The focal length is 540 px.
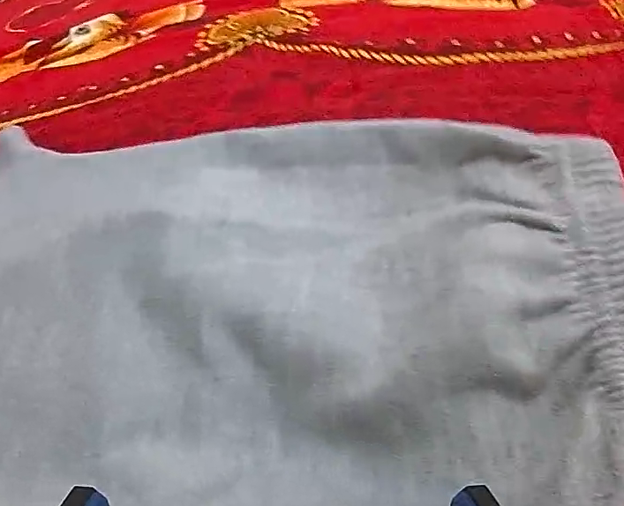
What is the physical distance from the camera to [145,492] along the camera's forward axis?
0.13 m

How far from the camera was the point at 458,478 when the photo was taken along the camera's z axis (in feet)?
0.39

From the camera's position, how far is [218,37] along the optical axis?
13.68 inches

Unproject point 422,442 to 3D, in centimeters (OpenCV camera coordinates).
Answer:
(2.8, 4.6, 12.7)

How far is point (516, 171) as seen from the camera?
0.17 metres

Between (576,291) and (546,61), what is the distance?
0.617 ft

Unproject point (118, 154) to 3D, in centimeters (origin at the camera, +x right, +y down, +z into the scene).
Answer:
(-8.3, -4.5, 22.5)

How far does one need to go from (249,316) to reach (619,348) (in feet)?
0.34

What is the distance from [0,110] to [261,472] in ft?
1.13

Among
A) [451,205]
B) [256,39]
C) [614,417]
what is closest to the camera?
[614,417]

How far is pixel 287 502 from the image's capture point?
0.407 feet

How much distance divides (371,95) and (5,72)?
1.141 ft

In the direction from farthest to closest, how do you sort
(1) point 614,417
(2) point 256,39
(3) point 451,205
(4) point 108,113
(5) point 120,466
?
1. (2) point 256,39
2. (4) point 108,113
3. (3) point 451,205
4. (5) point 120,466
5. (1) point 614,417

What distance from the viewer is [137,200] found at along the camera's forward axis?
202mm

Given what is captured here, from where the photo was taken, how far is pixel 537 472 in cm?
11.3

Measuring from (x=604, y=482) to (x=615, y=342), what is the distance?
3.6 centimetres

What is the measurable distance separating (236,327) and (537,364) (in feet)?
0.28

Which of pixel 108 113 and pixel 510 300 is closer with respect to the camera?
pixel 510 300

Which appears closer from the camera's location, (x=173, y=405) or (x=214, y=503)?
(x=214, y=503)

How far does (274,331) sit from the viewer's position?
0.15 meters

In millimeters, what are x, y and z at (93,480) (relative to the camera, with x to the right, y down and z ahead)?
(-62, 63, 136)

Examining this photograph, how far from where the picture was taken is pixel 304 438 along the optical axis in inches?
5.32

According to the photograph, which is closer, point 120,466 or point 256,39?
point 120,466
